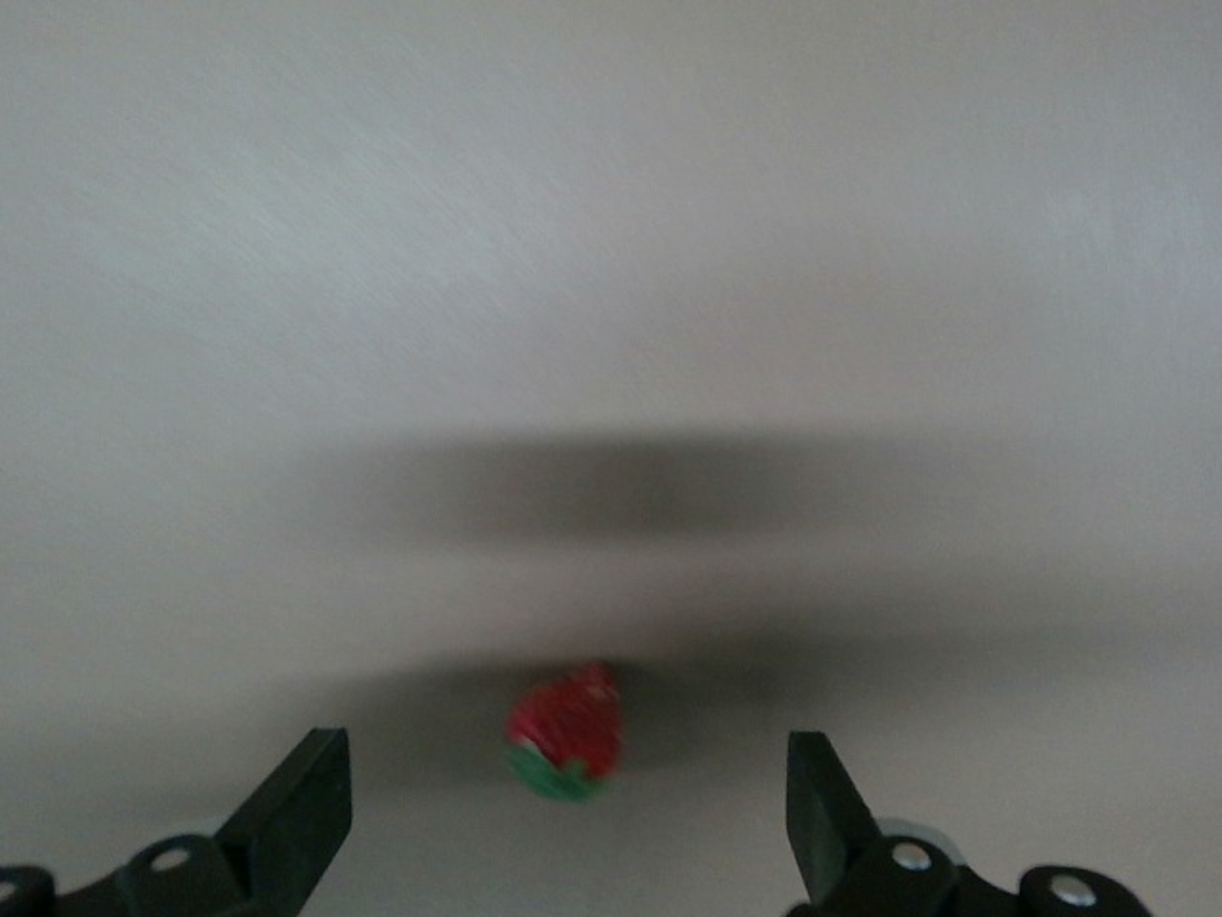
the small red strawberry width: 3.2 cm.
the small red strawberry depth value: 19.6 cm.
